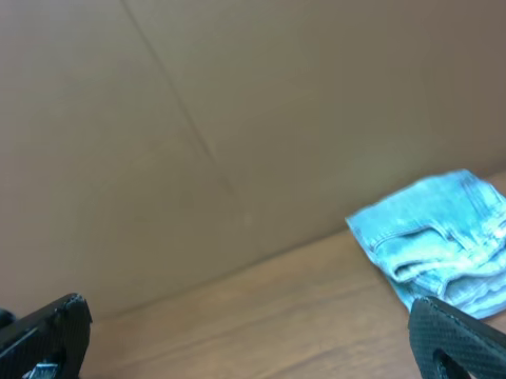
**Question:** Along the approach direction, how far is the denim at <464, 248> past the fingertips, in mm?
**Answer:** 297 mm.

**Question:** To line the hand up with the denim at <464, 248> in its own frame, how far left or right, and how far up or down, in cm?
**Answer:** Right by 27.6 cm, down by 18.2 cm.

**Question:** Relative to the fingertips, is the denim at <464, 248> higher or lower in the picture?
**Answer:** Higher.

